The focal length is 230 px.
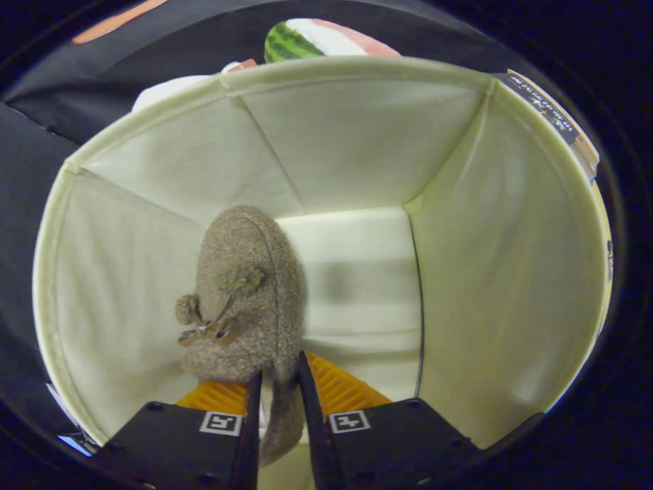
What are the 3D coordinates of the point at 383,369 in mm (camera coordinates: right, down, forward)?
(52, 115, 159)

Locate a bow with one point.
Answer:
(208, 328)

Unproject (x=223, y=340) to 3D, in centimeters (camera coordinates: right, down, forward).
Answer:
(-5.4, 6.0, 10.5)

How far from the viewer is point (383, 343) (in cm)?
16.6

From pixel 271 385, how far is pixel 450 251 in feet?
0.458

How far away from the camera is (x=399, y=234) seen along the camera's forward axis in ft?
0.649

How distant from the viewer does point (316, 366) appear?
0.369ft

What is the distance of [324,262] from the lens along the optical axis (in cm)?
19.2

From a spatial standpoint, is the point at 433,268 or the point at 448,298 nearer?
the point at 448,298

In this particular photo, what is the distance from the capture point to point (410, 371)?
157 millimetres

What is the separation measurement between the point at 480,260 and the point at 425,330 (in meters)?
0.099

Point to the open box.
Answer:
(279, 75)

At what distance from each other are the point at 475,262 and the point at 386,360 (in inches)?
4.54

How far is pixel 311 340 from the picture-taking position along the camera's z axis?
0.557ft

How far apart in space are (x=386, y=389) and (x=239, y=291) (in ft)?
0.507

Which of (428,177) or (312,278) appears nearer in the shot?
(428,177)

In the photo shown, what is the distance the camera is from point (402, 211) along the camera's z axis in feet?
0.670

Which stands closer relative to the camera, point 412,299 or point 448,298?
point 448,298

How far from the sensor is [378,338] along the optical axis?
0.549 ft
